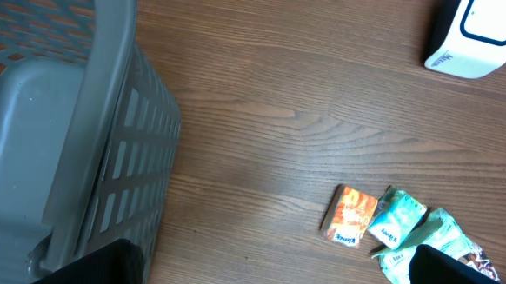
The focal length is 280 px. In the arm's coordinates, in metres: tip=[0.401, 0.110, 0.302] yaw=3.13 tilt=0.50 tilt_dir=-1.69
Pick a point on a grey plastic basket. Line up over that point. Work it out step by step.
Grey plastic basket: at (87, 120)
Spot straight below the gripper: (259, 190)
Offset right in the image ~ -0.076 m
Offset up in the image ~ 0.049 m
Image right, in the arm's axes = (cos(yaw), sin(yaw)) = (cos(3.13), sin(3.13)) = (-1.000, 0.012)
Image up, in the arm's axes = (-sin(yaw), cos(yaw)) = (-0.012, -1.000)
Move = offset right * image right + offset up * image up = -0.076 * (-1.000, 0.012) + 0.049 * (-0.012, -1.000) = (0.075, -0.050) m
Goal = tip + move = (0.401, 0.110) + (0.075, -0.050) = (0.476, 0.060) m
Distance to move = sqrt(0.075**2 + (-0.050)**2) = 0.090 m
Lined up to begin with (within 0.02 m)? 0.090 >= 0.02, so no
